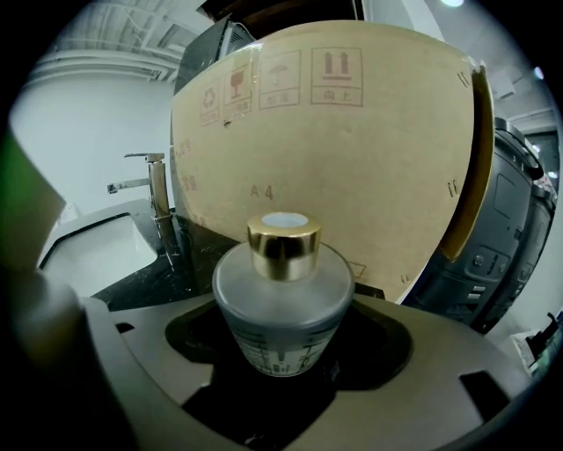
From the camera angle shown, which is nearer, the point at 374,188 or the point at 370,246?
the point at 374,188

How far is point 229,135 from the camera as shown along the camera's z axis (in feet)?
0.51

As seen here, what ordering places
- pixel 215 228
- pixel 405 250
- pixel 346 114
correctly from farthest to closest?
pixel 215 228, pixel 405 250, pixel 346 114

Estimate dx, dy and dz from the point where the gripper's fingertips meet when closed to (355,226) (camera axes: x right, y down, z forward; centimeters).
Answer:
(9.0, -5.2, 3.5)

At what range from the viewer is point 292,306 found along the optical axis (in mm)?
69

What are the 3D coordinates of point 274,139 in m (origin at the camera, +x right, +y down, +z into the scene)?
(-0.009, -0.098, 0.135)

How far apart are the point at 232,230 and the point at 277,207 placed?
109 mm

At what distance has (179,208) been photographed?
0.32 metres

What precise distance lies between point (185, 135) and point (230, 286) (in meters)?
0.29

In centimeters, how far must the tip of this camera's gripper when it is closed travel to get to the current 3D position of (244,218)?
13.2

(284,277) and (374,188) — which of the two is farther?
(374,188)

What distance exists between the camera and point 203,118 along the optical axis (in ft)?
0.53

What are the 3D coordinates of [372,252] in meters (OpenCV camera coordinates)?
(0.110, 0.032, 0.145)

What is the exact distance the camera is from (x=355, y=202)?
13.0 centimetres

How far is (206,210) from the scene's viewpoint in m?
0.25

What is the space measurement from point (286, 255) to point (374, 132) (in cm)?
13.4

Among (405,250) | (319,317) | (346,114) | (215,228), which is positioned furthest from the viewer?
(215,228)

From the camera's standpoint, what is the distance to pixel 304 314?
0.07 metres

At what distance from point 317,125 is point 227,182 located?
0.15m

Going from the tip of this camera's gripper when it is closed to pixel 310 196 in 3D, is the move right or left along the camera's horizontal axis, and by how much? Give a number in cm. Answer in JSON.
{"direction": "right", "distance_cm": 3.9}

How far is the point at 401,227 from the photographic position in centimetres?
11.9

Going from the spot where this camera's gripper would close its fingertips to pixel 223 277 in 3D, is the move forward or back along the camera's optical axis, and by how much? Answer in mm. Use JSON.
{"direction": "back", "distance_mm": 24}

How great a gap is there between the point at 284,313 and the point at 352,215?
0.12 m

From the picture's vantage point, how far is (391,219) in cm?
12.1

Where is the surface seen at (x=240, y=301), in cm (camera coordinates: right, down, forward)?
(-2.5, 4.4, 7.0)

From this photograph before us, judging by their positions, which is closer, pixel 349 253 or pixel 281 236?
pixel 281 236

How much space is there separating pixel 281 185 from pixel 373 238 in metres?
0.13
